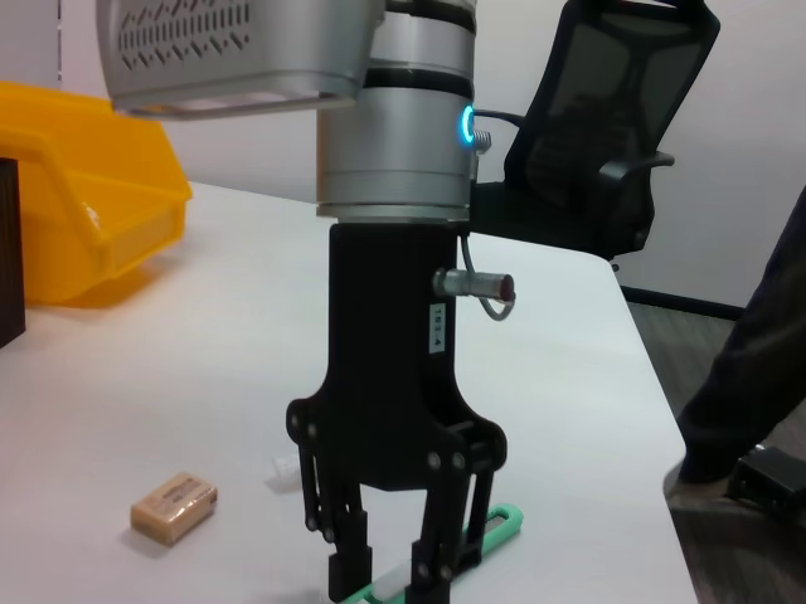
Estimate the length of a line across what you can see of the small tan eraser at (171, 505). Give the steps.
Actual size ~ 2.3 cm
Edges: (158, 488), (190, 529)
Size in pixels = sqrt((190 - 158)**2 + (529 - 488)**2) = 52 px
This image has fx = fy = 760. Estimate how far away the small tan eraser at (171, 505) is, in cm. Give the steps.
Distance from the camera = focal length * actual size / size in pixels = 760 * 2.3 / 52 = 33.6 cm
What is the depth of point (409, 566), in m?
0.312
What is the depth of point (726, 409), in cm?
140.0
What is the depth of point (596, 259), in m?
0.807
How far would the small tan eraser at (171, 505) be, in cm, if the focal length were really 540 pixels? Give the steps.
Distance from the camera = focal length * actual size / size in pixels = 540 * 2.3 / 52 = 23.9 cm
